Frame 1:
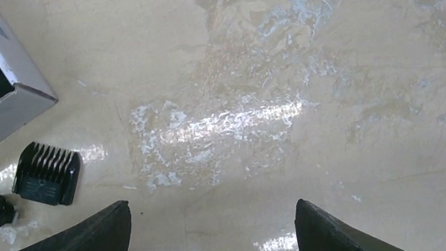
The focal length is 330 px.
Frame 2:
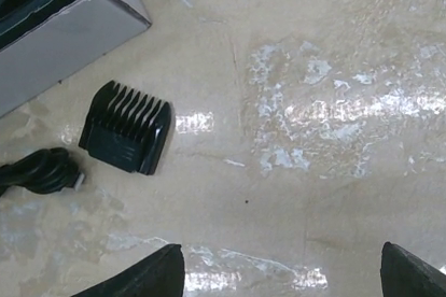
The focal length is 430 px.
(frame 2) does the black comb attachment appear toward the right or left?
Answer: Left
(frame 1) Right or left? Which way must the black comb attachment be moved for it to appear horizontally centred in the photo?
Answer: Right
